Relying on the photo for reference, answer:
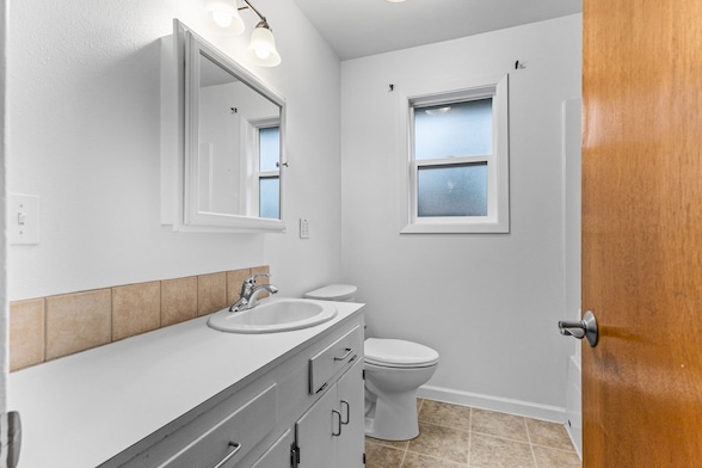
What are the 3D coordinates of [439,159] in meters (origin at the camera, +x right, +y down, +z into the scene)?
(0.65, -0.54, 2.41)

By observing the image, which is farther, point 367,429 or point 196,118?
point 367,429

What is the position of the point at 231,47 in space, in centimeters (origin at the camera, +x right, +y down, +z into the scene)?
(-50, -78, 139)

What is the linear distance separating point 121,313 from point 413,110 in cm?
224

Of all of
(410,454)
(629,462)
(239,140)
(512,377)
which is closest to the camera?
(629,462)

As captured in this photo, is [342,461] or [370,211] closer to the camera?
[342,461]

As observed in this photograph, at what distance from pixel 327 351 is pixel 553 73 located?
7.07 ft

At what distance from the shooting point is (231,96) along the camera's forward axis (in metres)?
1.30

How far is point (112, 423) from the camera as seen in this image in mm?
532

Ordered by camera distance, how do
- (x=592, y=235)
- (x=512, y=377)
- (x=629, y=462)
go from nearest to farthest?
(x=629, y=462) → (x=592, y=235) → (x=512, y=377)

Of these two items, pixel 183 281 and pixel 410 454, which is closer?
pixel 183 281

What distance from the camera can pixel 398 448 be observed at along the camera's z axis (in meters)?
1.78

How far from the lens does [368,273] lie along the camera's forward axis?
2.48 meters

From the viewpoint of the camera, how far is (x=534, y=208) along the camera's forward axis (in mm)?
2106

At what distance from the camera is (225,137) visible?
4.17 ft

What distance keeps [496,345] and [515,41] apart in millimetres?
1981

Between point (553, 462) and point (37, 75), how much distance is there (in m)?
2.51

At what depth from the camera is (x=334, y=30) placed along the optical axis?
2199mm

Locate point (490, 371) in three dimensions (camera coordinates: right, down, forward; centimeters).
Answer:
(92, 91, 219)

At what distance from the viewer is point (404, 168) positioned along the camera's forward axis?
94.3 inches

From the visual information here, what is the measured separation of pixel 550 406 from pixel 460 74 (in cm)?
222

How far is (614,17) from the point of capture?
0.63 meters

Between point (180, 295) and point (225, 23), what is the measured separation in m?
1.01
